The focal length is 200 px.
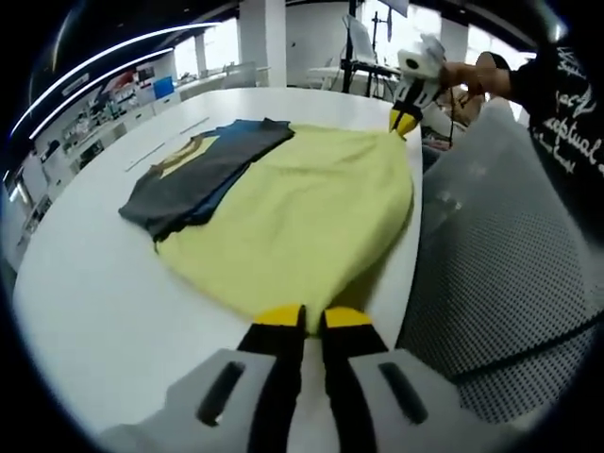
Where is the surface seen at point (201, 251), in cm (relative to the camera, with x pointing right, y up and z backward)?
(-10.3, -2.7, -16.8)

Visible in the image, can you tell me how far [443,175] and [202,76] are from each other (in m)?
5.246

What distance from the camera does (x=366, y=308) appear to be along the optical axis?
144mm

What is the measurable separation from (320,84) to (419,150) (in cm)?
293.8

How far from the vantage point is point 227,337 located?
12.7 centimetres

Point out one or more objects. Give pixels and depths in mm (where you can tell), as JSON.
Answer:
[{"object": "pale yellow garment", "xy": [302, 212], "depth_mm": 199}, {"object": "grey mesh chair", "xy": [500, 273]}, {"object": "white table", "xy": [85, 283]}]

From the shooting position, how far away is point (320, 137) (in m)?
0.326

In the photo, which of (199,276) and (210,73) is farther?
(210,73)

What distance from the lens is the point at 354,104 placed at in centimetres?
53.8

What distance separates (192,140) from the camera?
1.141 feet

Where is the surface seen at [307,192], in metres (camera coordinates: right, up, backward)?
(-0.003, 0.035, -0.222)

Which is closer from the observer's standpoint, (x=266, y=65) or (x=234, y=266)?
(x=234, y=266)

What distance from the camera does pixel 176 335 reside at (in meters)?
0.122

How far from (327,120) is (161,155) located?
0.393 metres

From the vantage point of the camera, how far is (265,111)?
47.2cm

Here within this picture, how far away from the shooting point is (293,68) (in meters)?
3.763

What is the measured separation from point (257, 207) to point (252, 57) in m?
4.465

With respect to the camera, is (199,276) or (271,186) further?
(271,186)
